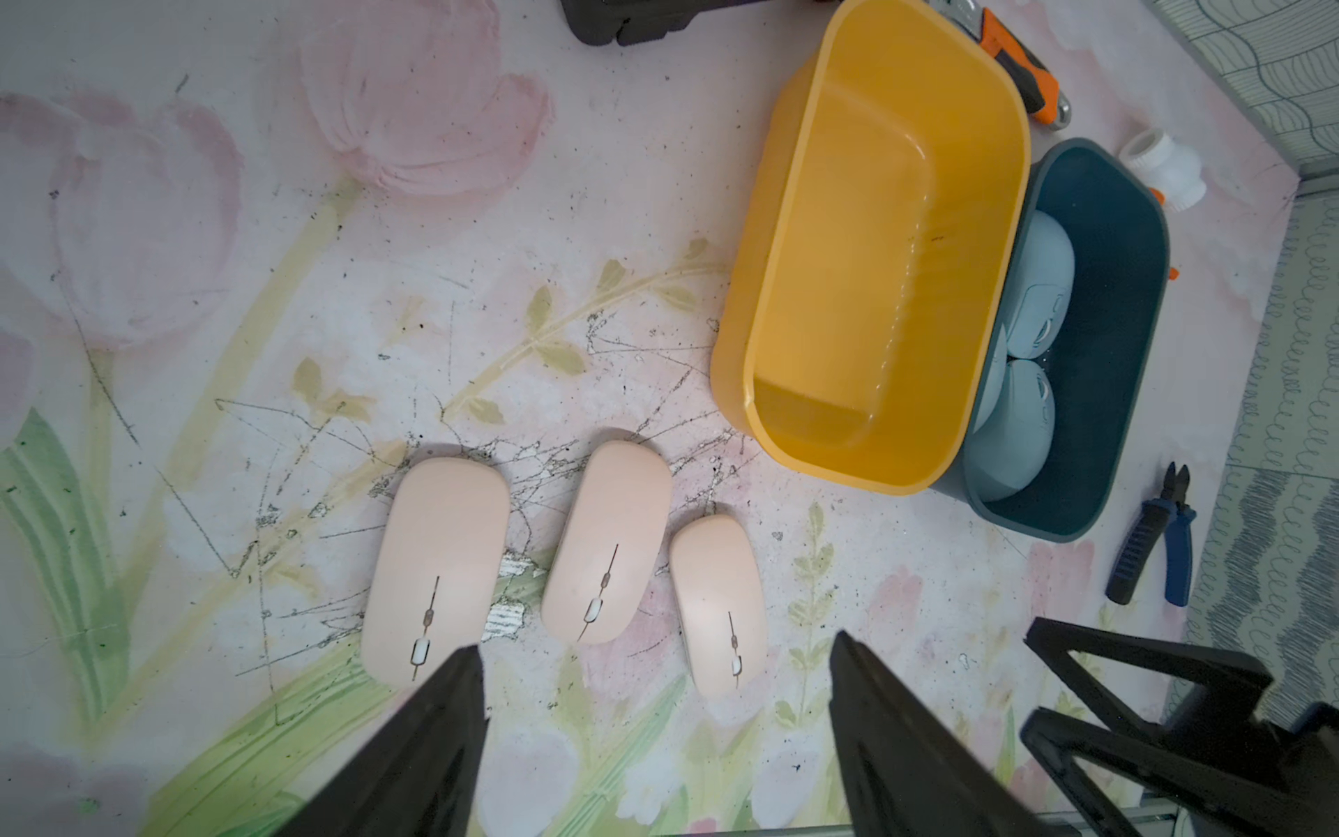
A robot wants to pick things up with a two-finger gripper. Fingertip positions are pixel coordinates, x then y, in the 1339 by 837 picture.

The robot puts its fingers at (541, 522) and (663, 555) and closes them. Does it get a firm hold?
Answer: Yes

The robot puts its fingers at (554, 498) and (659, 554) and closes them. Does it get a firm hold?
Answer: Yes

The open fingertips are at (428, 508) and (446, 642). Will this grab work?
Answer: No

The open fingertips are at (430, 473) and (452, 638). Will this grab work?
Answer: No

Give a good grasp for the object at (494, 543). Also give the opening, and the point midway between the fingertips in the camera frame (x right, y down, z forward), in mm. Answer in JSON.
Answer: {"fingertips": [[355, 556], [515, 577]], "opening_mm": 78, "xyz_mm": [-115, 78, 245]}

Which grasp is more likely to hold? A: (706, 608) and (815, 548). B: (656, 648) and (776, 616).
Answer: B

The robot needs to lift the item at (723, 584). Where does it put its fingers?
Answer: [[660, 626], [765, 580]]

